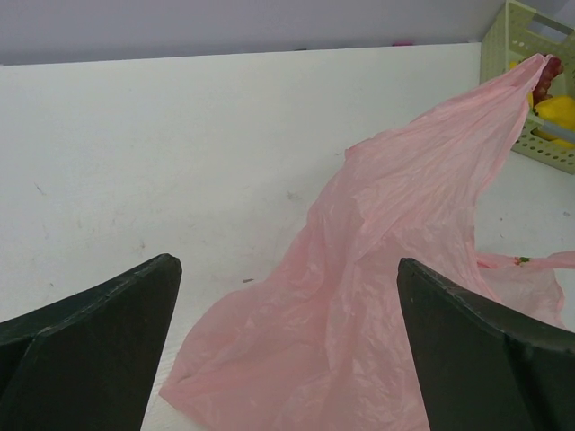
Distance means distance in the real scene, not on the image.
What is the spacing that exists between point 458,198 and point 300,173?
0.31 meters

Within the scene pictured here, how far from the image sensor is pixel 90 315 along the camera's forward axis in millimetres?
90

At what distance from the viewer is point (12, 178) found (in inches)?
17.61

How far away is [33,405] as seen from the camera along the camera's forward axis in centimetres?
7.1

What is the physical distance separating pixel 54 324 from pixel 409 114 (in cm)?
63.1

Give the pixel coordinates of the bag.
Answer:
(388, 269)

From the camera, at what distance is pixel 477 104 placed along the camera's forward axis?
10.47 inches

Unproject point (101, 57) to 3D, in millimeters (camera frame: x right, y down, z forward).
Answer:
(-262, -222, 555)

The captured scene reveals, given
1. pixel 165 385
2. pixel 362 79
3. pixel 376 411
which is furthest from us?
pixel 362 79

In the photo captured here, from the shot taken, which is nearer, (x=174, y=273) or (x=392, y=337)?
(x=174, y=273)

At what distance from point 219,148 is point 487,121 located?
1.149 feet

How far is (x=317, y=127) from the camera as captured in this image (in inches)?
22.65

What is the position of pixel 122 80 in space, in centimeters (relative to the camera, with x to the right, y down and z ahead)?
(-22.6, -18.6, 54.1)

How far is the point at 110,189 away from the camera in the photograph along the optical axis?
0.47 metres

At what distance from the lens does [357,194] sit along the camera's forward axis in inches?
9.72

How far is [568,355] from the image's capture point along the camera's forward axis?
55 millimetres

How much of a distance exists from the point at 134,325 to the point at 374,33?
0.69 meters

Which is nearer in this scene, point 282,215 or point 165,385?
point 165,385
